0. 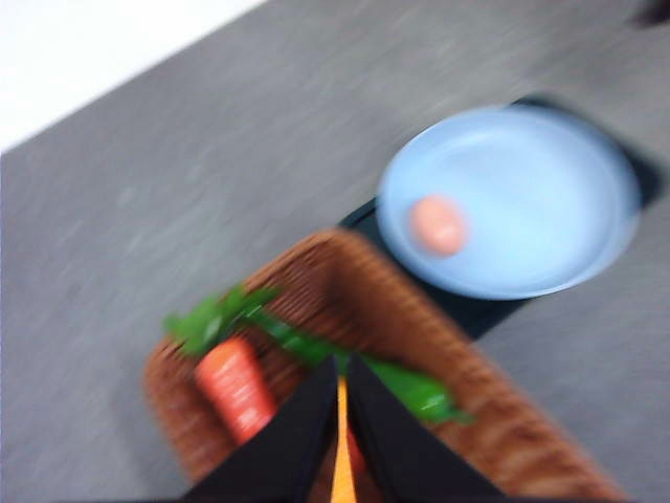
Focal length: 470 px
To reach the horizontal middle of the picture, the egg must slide left.
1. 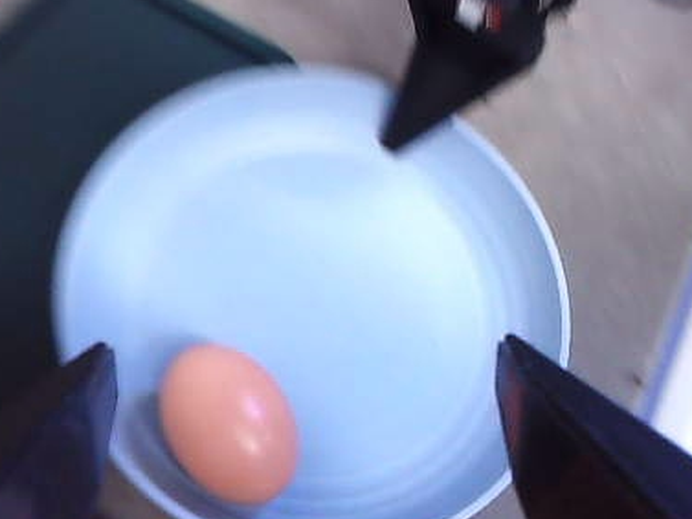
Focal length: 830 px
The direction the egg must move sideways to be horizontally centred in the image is right.
